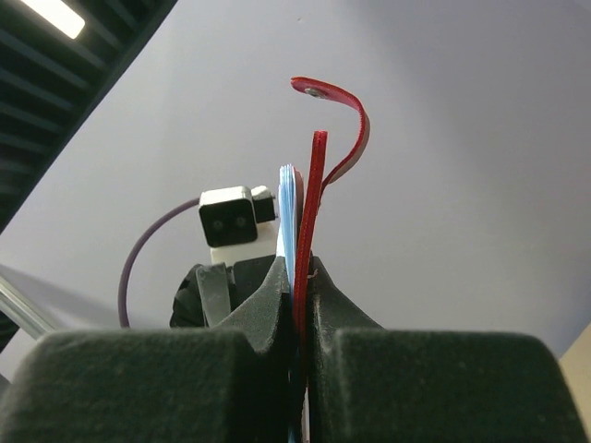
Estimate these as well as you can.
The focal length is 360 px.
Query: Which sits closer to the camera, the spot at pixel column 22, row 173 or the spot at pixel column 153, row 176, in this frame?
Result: The spot at pixel column 153, row 176 sits closer.
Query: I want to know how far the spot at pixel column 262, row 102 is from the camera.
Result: Its depth is about 653 millimeters.
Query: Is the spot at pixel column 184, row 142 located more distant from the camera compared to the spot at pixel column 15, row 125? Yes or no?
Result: no
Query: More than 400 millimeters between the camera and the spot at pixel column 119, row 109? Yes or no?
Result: yes
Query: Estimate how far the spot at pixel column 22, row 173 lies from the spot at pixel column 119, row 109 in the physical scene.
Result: Approximately 2078 millimeters.
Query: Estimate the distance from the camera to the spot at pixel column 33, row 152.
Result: It's 2203 millimeters away.
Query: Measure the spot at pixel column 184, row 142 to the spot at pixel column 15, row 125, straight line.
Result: That's roughly 1984 millimeters.
